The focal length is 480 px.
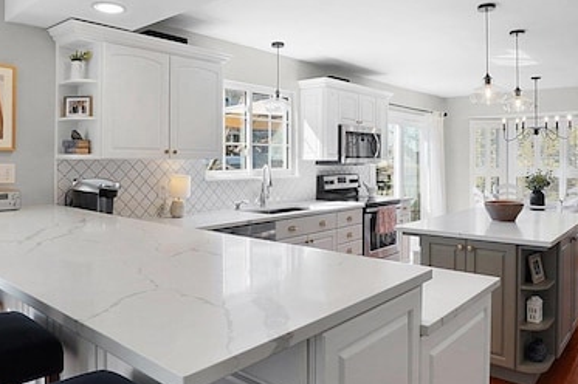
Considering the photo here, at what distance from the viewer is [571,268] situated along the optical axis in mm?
3241

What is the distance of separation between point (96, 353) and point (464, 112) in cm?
745

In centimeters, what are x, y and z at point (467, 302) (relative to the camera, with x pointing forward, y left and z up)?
(157, -58, -36)

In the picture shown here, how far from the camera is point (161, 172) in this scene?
12.7 ft

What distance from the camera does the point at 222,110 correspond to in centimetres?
392

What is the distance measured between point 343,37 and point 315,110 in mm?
981

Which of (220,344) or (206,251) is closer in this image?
(220,344)

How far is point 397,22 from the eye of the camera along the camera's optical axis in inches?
142

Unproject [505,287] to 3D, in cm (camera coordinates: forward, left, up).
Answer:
(280, -127, -55)

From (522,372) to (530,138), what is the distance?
535 centimetres

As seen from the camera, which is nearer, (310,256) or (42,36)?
(310,256)

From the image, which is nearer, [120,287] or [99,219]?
[120,287]

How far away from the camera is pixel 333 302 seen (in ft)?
3.48

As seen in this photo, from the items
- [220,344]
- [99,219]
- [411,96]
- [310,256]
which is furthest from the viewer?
[411,96]

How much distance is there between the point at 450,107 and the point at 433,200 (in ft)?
5.47

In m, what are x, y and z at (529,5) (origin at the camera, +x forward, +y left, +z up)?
(3.10, -1.64, 1.28)

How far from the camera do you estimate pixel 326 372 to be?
998 millimetres

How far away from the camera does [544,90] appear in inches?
274

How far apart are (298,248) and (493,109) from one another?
672 cm

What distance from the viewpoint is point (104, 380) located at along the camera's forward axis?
47.5 inches

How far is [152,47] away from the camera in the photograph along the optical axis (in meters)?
3.29

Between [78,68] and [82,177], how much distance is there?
73 cm

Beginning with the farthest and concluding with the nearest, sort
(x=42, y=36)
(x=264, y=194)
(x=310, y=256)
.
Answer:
(x=264, y=194), (x=42, y=36), (x=310, y=256)
